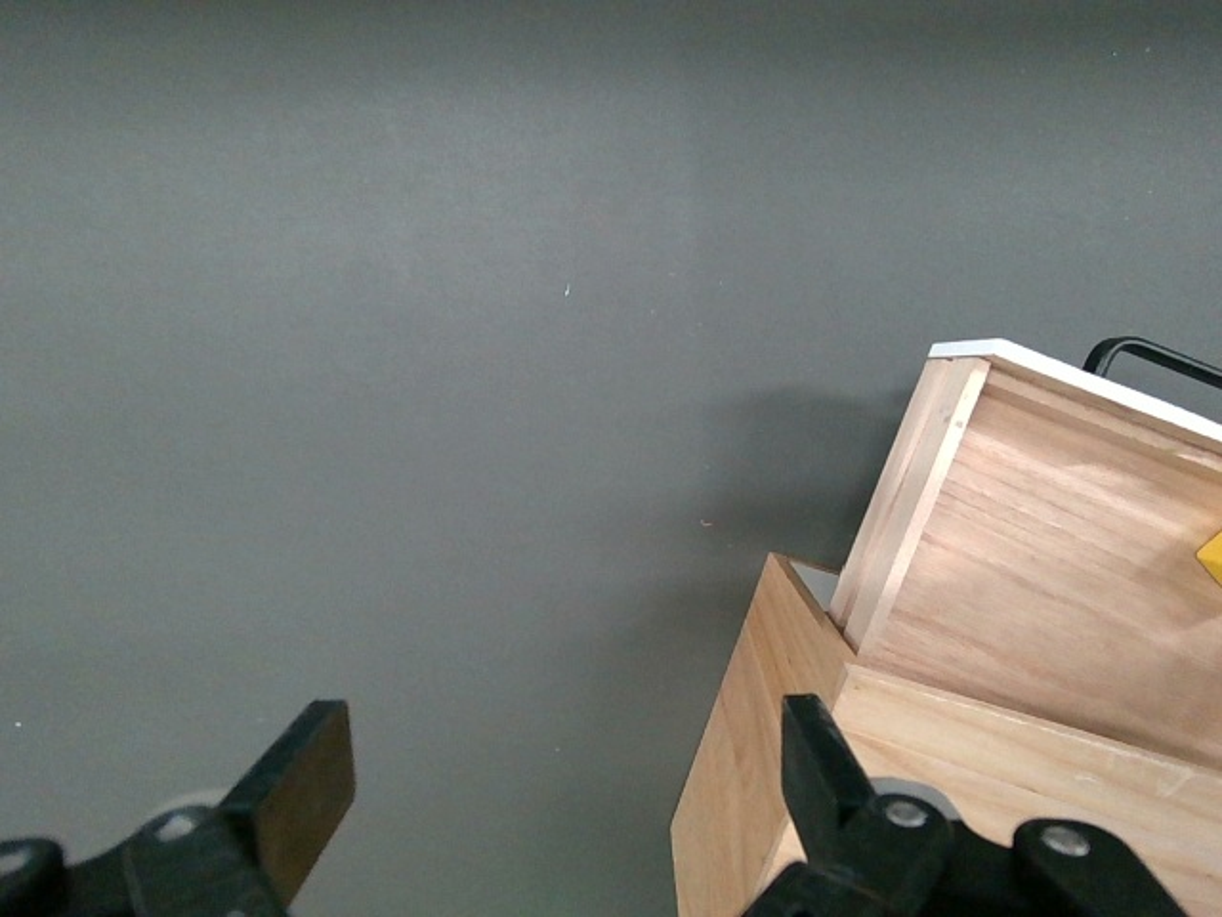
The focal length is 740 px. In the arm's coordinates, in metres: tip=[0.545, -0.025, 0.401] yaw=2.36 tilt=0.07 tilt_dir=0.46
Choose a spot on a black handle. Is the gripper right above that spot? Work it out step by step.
Black handle: pixel (1110, 348)
Where the gripper would land: (615, 464)
Offset right in the image ≈ 0.278 m
Offset up in the image ≈ 0.082 m
Image right, in the arm's axes = (cos(yaw), sin(yaw)) = (cos(2.36), sin(2.36)) = (-0.710, 0.704)
Image up, in the arm's axes = (-sin(yaw), cos(yaw)) = (-0.704, -0.710)
Move = offset right · image right + offset up · image up = 0.278 · (-0.710, 0.704) + 0.082 · (-0.704, -0.710) = (-0.255, 0.137) m
Target = tip + move = (0.545, -0.025) + (-0.255, 0.137) = (0.290, 0.112) m
Length of the move = √((-0.255)² + 0.137²) = 0.289 m
Lined up (within 0.02 m)? 0.289 ≥ 0.02, so no
